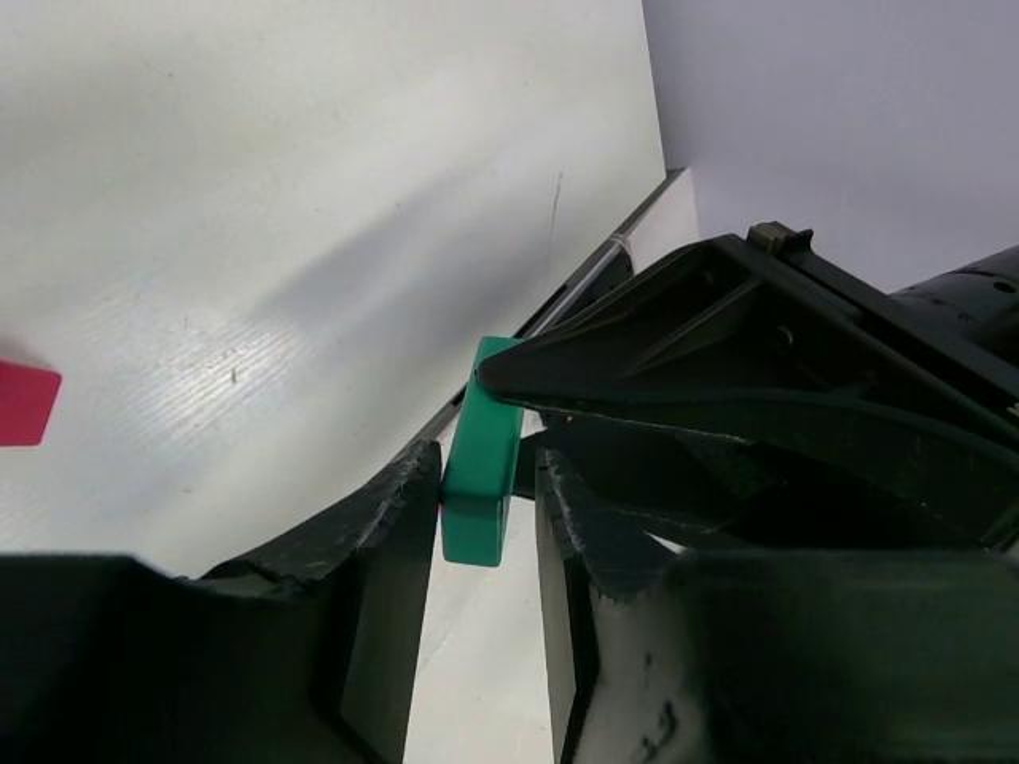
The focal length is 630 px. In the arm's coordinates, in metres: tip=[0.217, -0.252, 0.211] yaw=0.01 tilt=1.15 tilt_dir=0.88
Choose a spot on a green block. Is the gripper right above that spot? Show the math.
Green block: pixel (486, 441)
Where the gripper would land: (114, 393)
Offset right in the image ≈ 0.005 m
Offset up in the image ≈ 0.003 m
Image right, in the arm's axes = (cos(yaw), sin(yaw)) = (cos(0.01), sin(0.01)) = (1.000, 0.010)
Image up, in the arm's axes = (-sin(yaw), cos(yaw)) = (-0.010, 1.000)
Move = offset right * image right + offset up * image up = 0.005 * (1.000, 0.010) + 0.003 * (-0.010, 1.000) = (0.005, 0.003) m
Goal = tip + move = (0.217, -0.252) + (0.005, 0.003) = (0.222, -0.249) m
Length of the move = sqrt(0.005^2 + 0.003^2) = 0.006 m
Lined up (within 0.02 m)? 0.006 < 0.02, so yes
